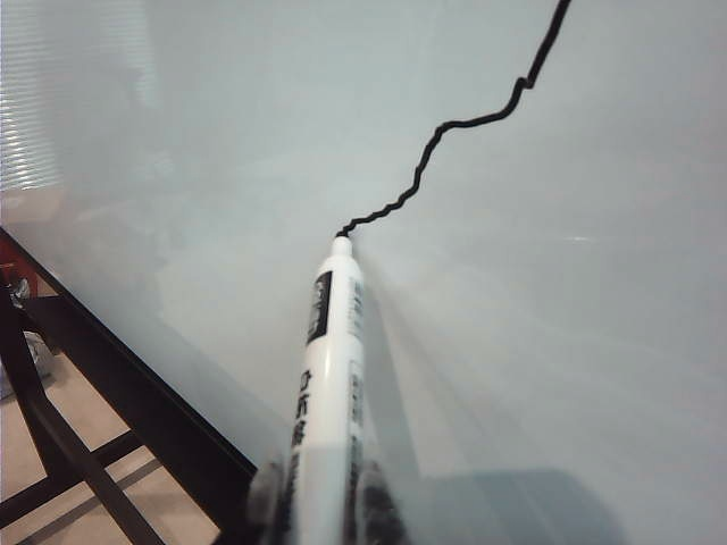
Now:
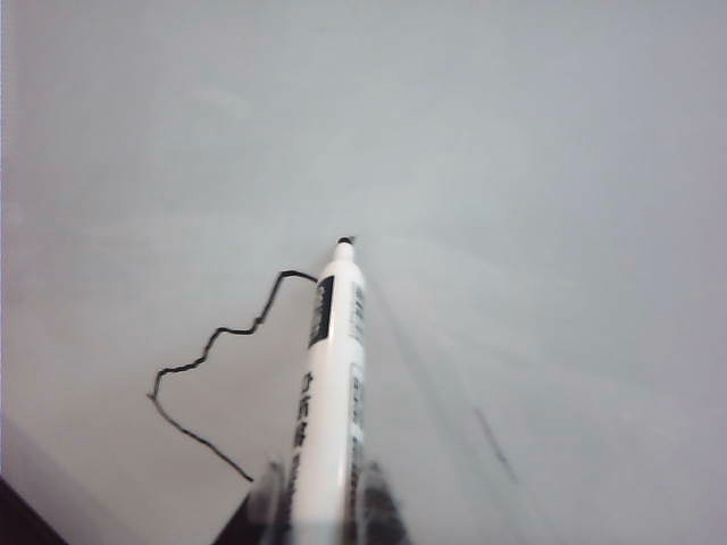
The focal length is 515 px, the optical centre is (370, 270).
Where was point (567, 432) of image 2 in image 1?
out of view
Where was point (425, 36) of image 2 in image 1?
out of view
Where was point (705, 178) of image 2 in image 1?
out of view
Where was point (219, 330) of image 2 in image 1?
[442, 130]
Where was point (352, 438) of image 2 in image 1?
moved
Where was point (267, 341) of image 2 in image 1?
[543, 120]
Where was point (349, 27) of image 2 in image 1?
out of view
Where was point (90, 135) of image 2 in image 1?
out of view
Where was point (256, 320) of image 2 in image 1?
[518, 87]
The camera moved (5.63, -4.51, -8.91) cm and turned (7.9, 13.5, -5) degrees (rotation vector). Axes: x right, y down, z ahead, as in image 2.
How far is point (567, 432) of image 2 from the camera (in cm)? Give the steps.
Same point in image 1: out of view, so can't triangulate
Depth by eye ~ 15.9 cm
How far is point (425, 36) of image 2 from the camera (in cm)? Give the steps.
Same point in image 1: out of view, so can't triangulate
Depth by eye ~ 16.1 cm
